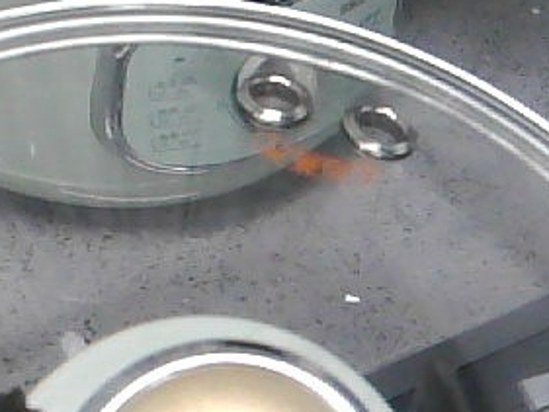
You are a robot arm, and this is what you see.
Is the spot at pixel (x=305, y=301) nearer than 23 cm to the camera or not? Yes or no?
no
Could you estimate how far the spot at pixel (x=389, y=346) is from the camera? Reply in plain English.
The distance from the camera to the spot at pixel (x=389, y=346) is 36.9 cm.
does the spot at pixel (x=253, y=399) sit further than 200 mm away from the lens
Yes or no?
no
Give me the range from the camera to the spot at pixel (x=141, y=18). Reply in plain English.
Seen from the camera, the spot at pixel (x=141, y=18) lies at a depth of 20.8 cm.
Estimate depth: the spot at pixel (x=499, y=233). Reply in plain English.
The spot at pixel (x=499, y=233) sits 40.9 cm from the camera.
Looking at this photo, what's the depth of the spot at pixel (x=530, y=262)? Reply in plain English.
In camera coordinates, the spot at pixel (x=530, y=262) has a depth of 40.2 cm.
